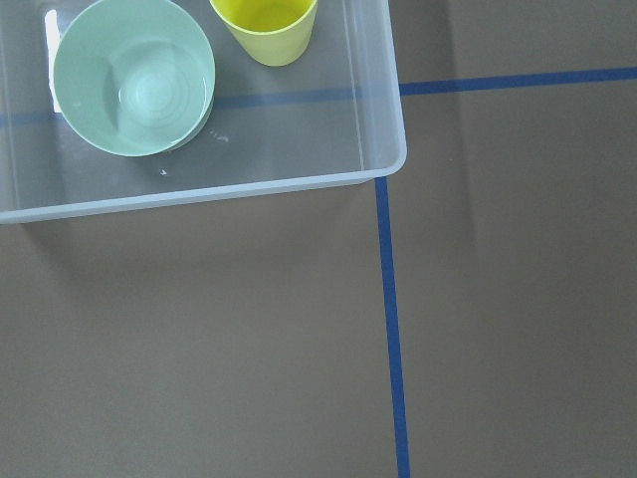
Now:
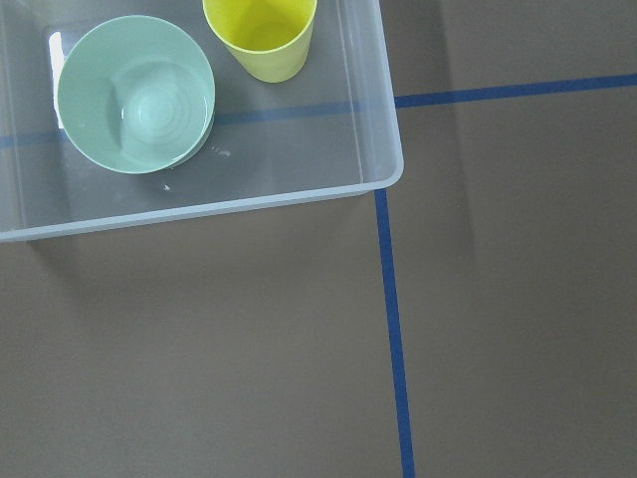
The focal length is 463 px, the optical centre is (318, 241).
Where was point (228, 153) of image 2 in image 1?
[227, 138]
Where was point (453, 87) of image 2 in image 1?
[457, 75]
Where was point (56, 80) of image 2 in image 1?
[52, 58]
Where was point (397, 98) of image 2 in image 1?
[400, 84]
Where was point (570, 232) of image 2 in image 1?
[571, 226]
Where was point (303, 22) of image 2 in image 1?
[306, 3]
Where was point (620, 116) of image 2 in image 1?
[625, 109]
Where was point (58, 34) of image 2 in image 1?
[54, 11]
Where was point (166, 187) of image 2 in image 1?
[163, 172]
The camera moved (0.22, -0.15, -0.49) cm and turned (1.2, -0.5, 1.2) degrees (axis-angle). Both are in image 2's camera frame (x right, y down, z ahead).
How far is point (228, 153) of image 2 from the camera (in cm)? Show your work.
In image 1: (227, 138)
Lens distortion: small
Without the rotation = (227, 138) rotated by (-1.2, 0.5, -1.2) degrees = (230, 150)
Shift in y = 150 − 153 = -3 px, too small to triangulate
Depth by eye ≈ 39.4 cm
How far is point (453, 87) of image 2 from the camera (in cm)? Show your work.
In image 1: (457, 75)
Lens distortion: small
Without the rotation = (457, 75) rotated by (-1.2, 0.5, -1.2) degrees = (457, 83)
Shift in x = 457 − 453 = 4 px, too small to triangulate
Depth by eye ≈ 39.4 cm
